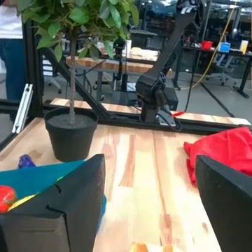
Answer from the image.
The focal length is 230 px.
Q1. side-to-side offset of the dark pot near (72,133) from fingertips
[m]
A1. About 0.139 m left, I think.

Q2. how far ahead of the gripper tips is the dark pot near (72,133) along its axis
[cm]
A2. Something like 34.3 cm.

